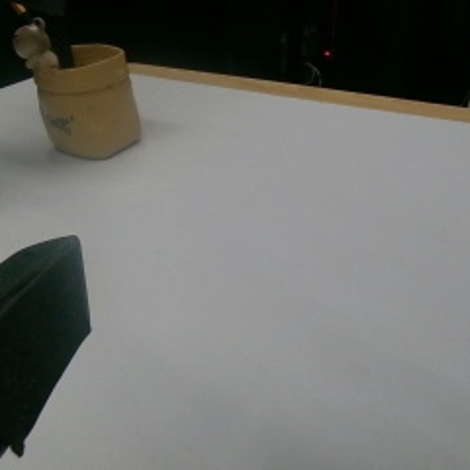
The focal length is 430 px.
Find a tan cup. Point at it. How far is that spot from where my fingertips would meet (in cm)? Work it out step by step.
Where the fingertips would meet: pixel (285, 259), depth ≈ 11.2 cm
Tan cup: pixel (87, 94), depth ≈ 32.8 cm
Ahead = object depth − fingertip depth = 32.8 − 11.2 = 21.6 cm
Right of the fingertips ≈ -13.6 cm
Down from the fingertips ≈ -11.5 cm
Total distance = √(ahead² + right² + down²) = √(21.6² + (-13.6)² + (-11.5)²) = 28.0 cm
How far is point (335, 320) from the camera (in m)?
0.204
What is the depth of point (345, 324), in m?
0.202
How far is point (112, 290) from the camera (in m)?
0.231
